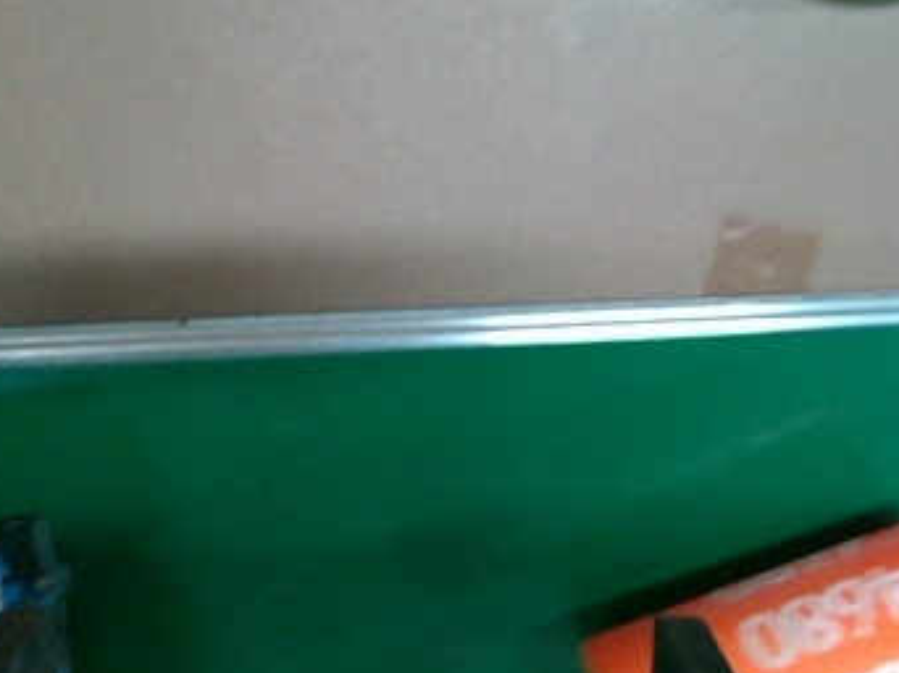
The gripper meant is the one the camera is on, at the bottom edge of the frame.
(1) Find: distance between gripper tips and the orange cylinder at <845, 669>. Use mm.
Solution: 98 mm
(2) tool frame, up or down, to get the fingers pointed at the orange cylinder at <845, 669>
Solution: down
